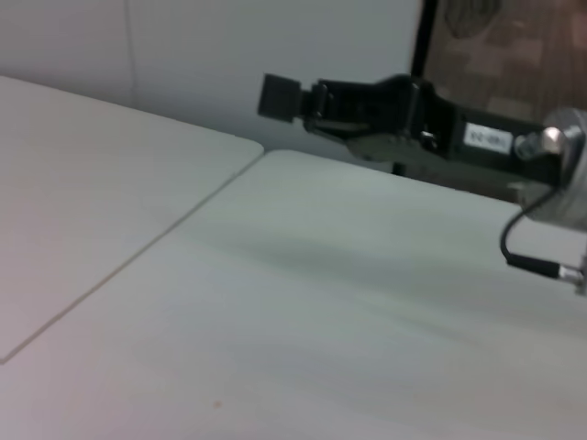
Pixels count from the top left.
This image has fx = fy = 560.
nearest pick (the spot at 411,89, the spot at 195,145): The spot at 411,89
the spot at 164,88 distance from lens: 768mm
the spot at 411,89 / the spot at 462,200 distance: 318mm
farther-by the spot at 462,200 vs the spot at 74,369: 242mm
